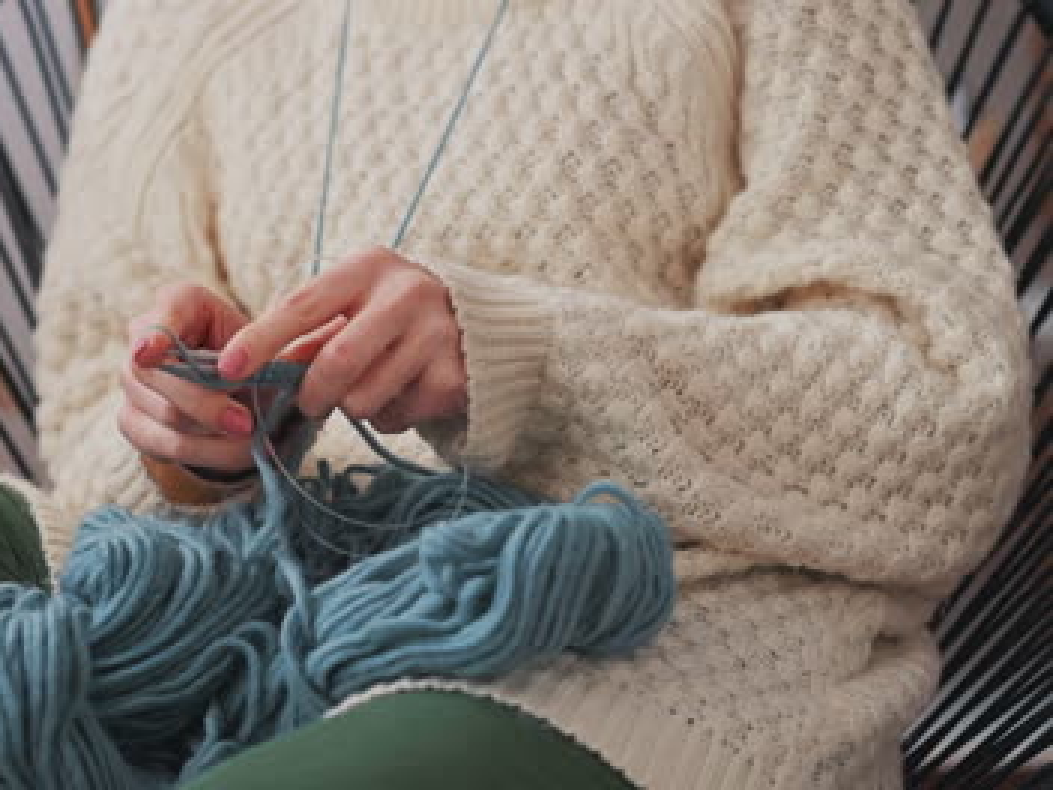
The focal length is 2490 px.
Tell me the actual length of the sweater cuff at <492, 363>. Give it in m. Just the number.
0.095
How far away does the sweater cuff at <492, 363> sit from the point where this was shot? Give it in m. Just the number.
1.194
